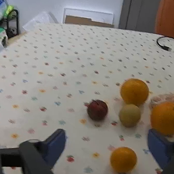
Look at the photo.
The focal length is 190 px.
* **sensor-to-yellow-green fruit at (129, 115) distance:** 22 cm
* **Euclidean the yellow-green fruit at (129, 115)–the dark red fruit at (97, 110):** 4 cm
